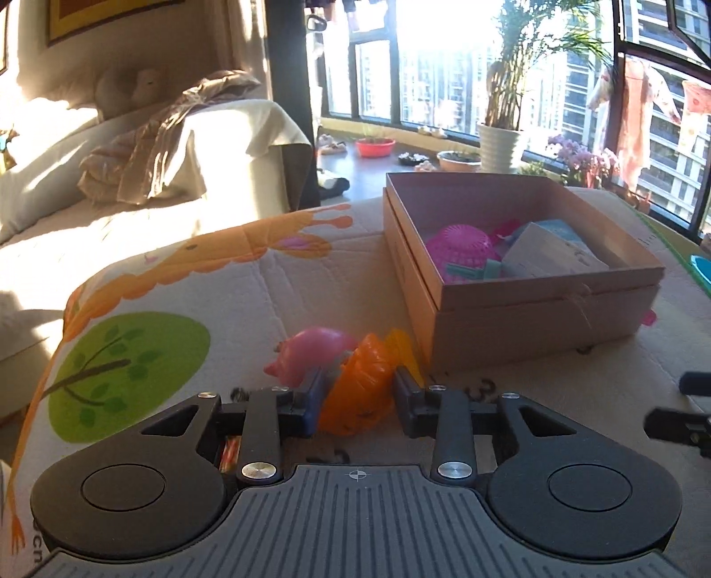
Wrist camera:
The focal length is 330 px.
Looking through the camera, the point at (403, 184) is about 321mm away.
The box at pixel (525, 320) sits 180mm from the camera.
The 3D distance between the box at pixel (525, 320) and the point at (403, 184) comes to 196mm.
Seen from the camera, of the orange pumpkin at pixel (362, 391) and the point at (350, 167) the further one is the point at (350, 167).
